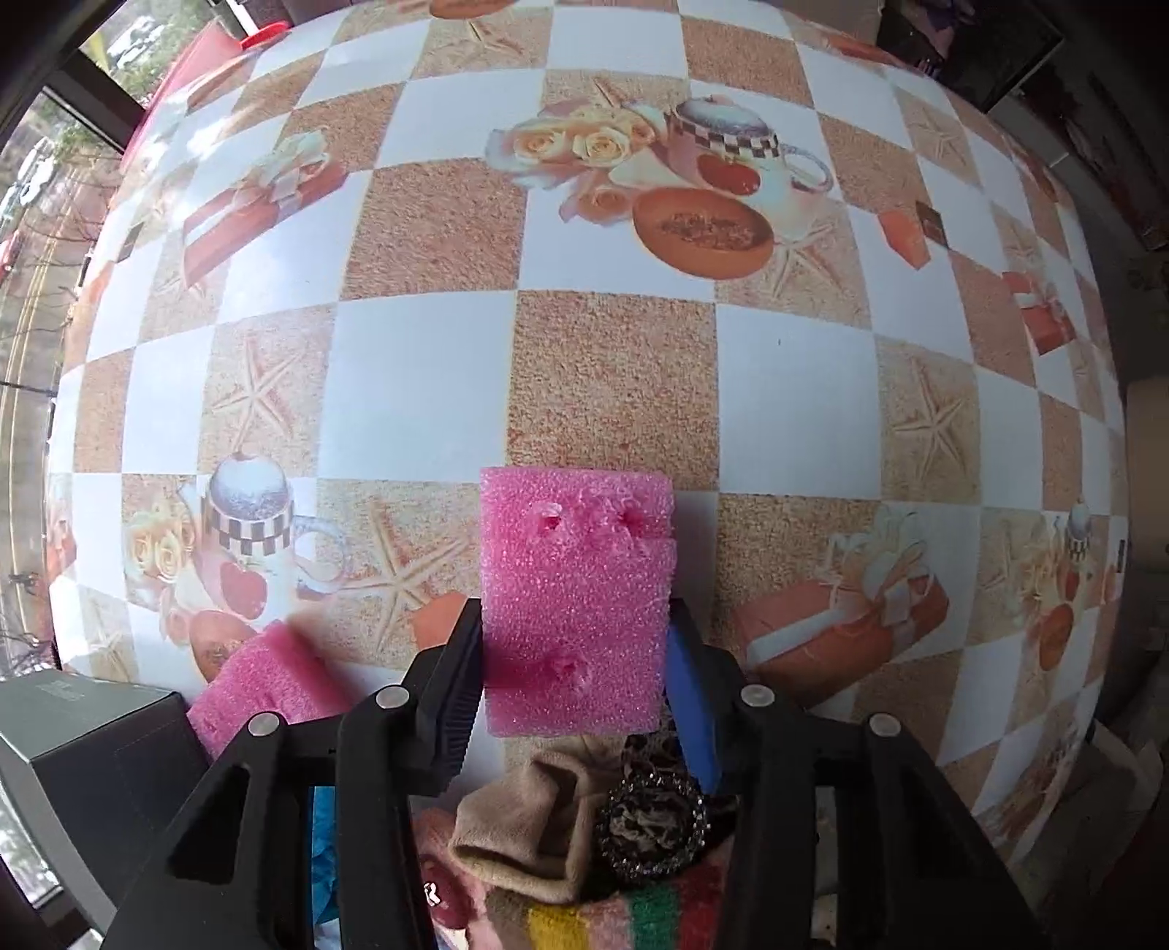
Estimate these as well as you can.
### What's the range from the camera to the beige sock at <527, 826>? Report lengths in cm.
I'd say 10.1 centimetres.

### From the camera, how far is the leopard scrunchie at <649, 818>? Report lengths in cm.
I'd estimate 9.7 centimetres.

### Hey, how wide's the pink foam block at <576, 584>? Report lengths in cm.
Best guess: 4.4 centimetres.

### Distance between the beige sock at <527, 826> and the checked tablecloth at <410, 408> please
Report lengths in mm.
Close to 129 millimetres.

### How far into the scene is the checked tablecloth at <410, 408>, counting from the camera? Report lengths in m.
0.133 metres from the camera.

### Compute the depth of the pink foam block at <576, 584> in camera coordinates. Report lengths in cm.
10.1 centimetres, roughly.

